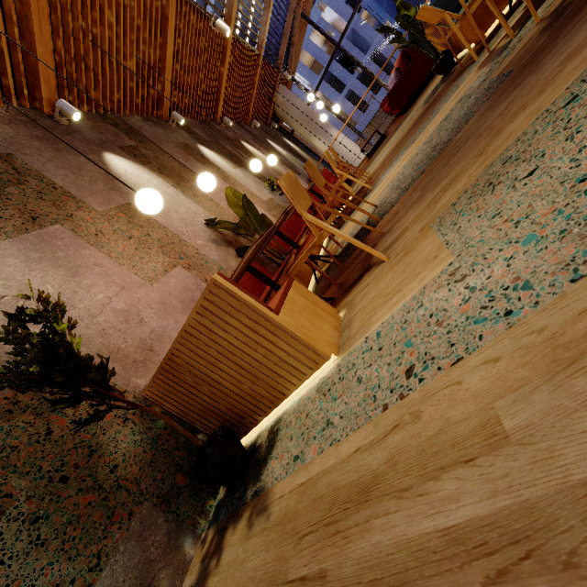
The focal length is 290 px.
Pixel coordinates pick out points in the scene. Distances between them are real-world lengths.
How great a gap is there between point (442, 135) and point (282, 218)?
1594 mm

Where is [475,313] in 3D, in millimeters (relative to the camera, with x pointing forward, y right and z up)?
(911, 565, -61)

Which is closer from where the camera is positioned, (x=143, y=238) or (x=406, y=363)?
(x=406, y=363)

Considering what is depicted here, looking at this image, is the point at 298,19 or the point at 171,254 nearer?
the point at 171,254

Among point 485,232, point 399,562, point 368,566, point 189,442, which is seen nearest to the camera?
point 399,562

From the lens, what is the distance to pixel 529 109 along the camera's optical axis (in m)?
1.44

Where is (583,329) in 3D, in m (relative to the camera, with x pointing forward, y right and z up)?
(0.61, 0.60, -0.08)

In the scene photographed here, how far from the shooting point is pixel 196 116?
7.61 m

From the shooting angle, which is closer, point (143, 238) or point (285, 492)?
point (285, 492)

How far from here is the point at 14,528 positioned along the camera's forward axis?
137 cm

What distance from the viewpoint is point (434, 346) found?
983mm

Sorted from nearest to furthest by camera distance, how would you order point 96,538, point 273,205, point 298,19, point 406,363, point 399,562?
point 399,562 < point 406,363 < point 96,538 < point 273,205 < point 298,19

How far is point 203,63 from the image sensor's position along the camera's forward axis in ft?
23.0

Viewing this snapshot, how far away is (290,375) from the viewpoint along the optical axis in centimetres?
171

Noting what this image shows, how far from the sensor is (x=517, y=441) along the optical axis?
59 centimetres

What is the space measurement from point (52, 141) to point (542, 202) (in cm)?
479

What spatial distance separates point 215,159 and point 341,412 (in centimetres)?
640

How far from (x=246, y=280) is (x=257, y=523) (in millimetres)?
2669

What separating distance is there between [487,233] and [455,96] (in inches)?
115

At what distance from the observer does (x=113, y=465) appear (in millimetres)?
1743

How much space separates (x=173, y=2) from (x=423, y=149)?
18.5 feet

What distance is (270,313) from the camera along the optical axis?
155cm

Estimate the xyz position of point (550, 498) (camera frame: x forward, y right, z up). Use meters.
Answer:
(0.49, 0.43, -0.34)
